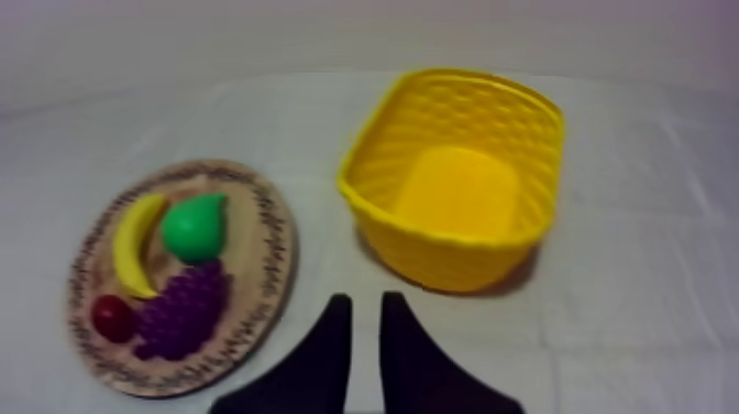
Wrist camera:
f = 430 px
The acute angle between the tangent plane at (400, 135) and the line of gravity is 16 deg.
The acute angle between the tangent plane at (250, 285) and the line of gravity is 82 deg.
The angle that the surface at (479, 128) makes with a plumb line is 10 deg.
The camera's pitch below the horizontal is 51 deg.
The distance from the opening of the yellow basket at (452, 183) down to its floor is 10.8 cm.
